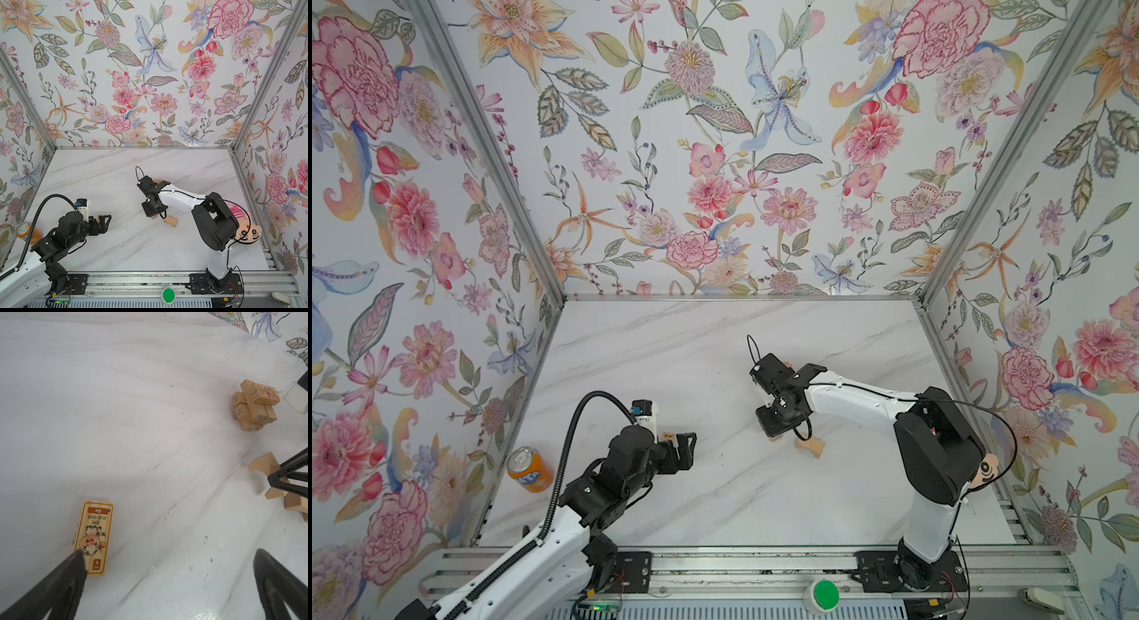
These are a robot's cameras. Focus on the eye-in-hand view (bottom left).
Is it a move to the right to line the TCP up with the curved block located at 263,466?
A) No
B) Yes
B
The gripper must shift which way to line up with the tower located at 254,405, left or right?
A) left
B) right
B
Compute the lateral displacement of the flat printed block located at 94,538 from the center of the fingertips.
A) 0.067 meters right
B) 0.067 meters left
B
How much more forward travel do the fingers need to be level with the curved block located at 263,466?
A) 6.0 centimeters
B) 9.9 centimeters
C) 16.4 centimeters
C
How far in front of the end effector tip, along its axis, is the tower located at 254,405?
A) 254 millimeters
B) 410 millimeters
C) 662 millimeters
A
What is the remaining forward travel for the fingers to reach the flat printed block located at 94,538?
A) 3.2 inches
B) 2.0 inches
B
